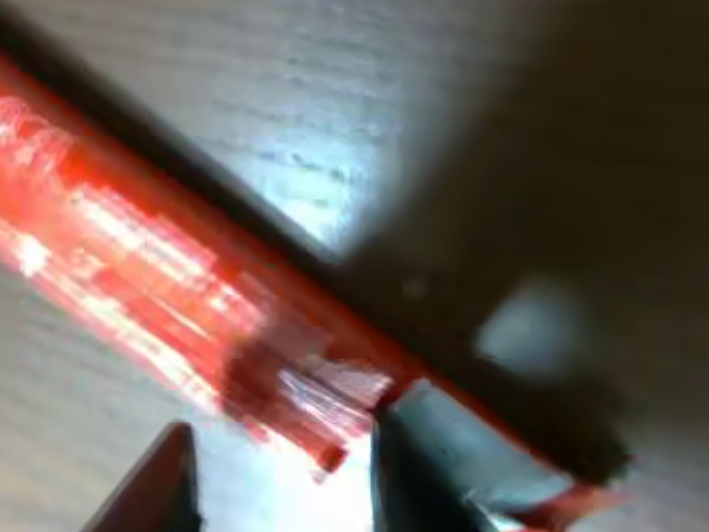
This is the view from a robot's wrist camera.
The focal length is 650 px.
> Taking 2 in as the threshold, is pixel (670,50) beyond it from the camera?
yes
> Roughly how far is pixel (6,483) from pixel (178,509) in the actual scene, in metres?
0.098
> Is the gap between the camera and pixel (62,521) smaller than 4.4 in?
no
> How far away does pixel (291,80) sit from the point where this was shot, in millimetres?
88
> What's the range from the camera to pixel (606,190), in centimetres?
8.3
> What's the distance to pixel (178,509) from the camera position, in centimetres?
7.1
